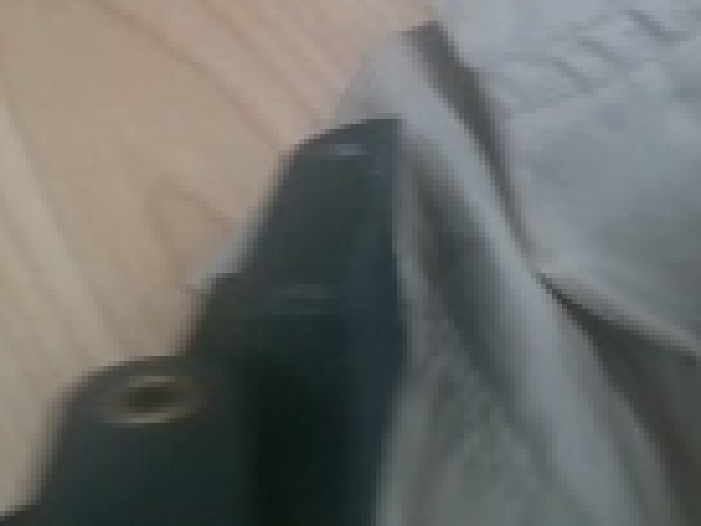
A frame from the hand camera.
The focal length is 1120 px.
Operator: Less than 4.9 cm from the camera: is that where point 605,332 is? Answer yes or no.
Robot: No.
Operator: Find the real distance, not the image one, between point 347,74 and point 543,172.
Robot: About 2.7 cm.
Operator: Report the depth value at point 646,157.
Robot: About 9.9 cm.
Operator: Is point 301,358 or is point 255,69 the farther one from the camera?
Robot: Point 255,69.
